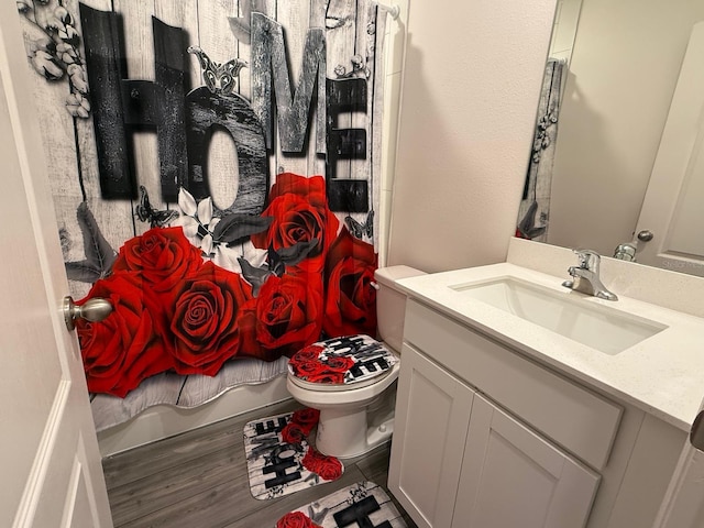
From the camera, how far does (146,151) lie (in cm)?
118

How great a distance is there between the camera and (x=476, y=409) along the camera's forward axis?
83 centimetres

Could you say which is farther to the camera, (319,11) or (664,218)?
(319,11)

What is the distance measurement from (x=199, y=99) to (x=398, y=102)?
88cm

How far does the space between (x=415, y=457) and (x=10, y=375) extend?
1030 millimetres

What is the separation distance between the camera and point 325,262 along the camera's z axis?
1.64 meters

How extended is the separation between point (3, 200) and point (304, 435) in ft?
4.87

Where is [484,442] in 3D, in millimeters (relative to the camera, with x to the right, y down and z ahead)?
(319, 430, 819)

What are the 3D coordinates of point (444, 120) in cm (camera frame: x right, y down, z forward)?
(38, -59, 140)

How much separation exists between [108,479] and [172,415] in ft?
0.95

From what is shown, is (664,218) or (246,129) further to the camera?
(246,129)

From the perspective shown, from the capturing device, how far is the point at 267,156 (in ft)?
4.54

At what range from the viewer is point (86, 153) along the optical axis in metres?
1.09

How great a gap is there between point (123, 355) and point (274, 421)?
2.39 feet

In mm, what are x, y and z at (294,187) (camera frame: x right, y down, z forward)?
(-250, -331, 1477)

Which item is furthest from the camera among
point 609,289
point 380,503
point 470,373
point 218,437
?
point 218,437

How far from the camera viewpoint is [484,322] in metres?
0.76

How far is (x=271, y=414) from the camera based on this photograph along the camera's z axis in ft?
5.58

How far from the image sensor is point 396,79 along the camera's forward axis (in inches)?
63.1

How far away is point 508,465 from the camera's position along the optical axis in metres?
0.77

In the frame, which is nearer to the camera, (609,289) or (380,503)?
(609,289)

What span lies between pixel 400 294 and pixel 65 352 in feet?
3.78

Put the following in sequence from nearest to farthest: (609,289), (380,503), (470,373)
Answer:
(470,373) → (609,289) → (380,503)
